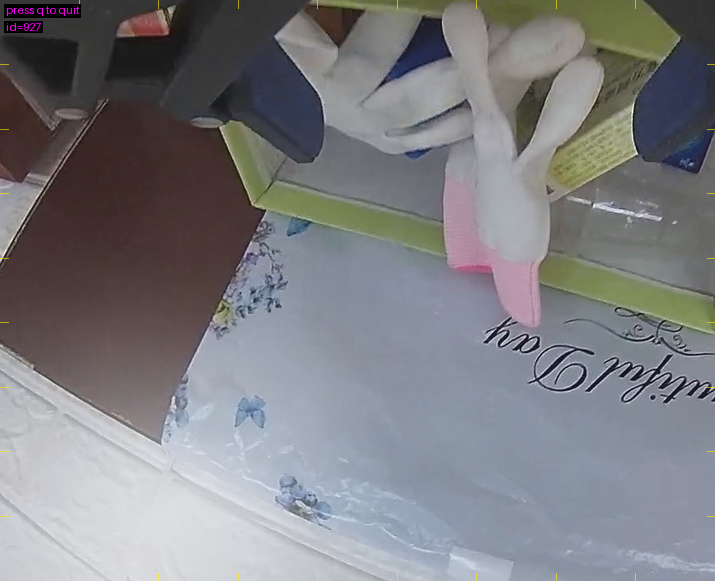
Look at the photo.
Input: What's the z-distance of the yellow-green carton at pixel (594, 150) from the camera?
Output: 22.5 cm
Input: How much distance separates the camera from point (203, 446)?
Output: 32.1 cm
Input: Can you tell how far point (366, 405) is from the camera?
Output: 30.8 cm
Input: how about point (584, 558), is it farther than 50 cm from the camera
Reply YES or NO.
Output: NO
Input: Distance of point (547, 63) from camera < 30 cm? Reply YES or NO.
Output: YES
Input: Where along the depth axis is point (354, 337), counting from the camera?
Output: 32.7 cm
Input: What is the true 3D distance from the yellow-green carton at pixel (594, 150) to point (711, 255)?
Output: 12.5 cm
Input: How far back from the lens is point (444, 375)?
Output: 30.6 cm
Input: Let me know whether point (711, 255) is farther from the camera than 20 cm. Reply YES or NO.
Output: YES
